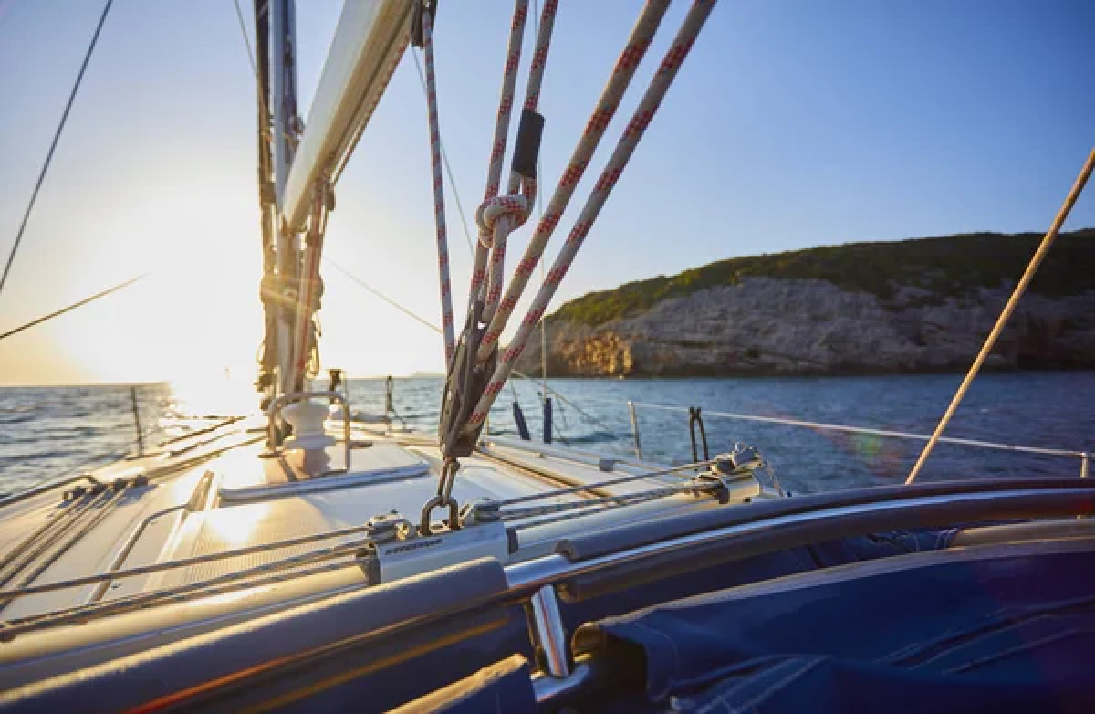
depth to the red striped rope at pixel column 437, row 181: 99.5cm.
